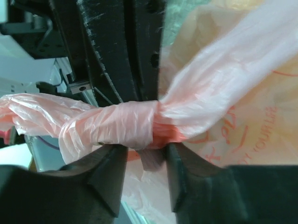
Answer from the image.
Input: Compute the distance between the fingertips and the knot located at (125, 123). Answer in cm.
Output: 3.9
